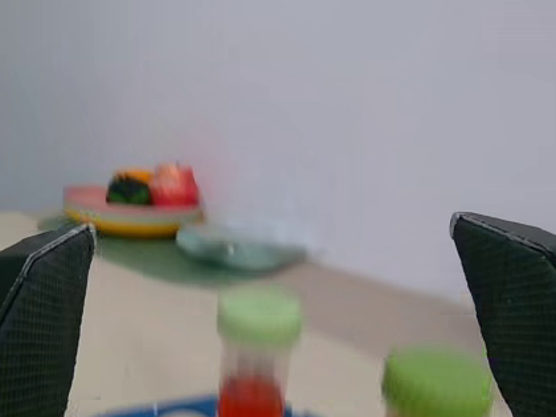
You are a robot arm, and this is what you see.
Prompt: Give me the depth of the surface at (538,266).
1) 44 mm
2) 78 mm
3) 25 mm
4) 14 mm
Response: 2

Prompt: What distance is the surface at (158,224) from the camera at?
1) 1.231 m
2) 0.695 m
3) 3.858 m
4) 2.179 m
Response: 2

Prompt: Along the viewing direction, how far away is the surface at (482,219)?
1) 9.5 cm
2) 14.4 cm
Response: 1

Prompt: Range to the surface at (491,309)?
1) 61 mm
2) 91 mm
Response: 2

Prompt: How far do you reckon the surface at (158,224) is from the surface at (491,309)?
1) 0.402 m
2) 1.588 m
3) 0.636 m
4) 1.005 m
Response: 3

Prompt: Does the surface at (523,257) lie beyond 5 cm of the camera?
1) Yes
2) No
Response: 1

